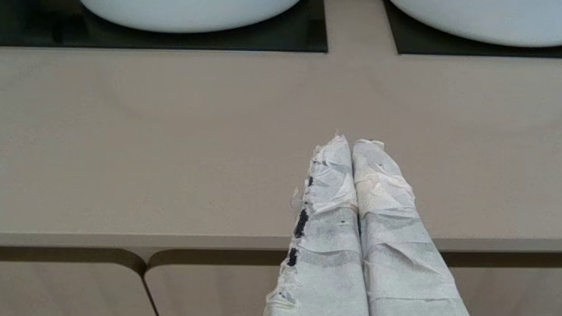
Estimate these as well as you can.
When the point at (132, 191) and the point at (206, 92) are compared by camera distance, the farther is the point at (206, 92).
When the point at (374, 121) and the point at (115, 211) are compared by camera distance, the farther is the point at (374, 121).
When the point at (419, 132) and the point at (215, 257) are compared by camera distance, the farther is the point at (419, 132).
Measured in 3D, the distance from the point at (206, 92) to the point at (29, 278) is 9.6 inches.
Measured point to point, the point at (132, 191) and the point at (115, 211) are 1.0 inches apart.
The image puts the point at (29, 278) at a depth of 16.0 inches.
The point at (374, 121) lies at a distance from the point at (419, 132) of about 1.8 inches.
